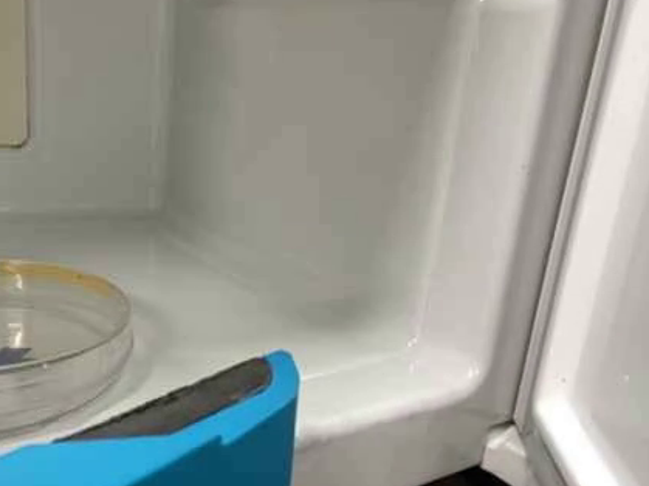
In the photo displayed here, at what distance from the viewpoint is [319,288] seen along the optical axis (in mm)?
306

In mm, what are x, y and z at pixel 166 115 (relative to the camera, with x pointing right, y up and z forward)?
(-94, 76, 413)

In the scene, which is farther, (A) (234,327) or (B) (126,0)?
(B) (126,0)

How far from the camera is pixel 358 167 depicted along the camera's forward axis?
284 millimetres

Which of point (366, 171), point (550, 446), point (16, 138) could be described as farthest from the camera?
point (16, 138)

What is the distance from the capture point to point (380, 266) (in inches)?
10.91

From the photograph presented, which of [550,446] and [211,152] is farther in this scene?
[211,152]

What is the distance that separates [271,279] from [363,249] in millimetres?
65

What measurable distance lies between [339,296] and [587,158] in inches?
4.83

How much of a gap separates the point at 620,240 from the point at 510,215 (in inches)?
1.48

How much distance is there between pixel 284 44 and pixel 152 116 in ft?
0.404

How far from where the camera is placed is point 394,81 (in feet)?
0.870

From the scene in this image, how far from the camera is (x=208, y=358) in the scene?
251mm

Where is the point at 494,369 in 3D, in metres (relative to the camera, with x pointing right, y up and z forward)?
(0.058, -0.043, 0.241)

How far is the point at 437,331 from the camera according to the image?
0.254 meters

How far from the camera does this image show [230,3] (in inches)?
13.87

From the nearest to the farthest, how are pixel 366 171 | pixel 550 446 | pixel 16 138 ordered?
pixel 550 446
pixel 366 171
pixel 16 138

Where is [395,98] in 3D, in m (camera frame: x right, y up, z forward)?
(0.026, 0.054, 0.265)

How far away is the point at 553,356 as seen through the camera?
0.694ft

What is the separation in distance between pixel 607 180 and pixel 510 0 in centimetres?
6.6

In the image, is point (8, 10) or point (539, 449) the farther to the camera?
point (8, 10)

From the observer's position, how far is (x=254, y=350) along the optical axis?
262mm

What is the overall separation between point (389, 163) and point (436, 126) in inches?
1.04
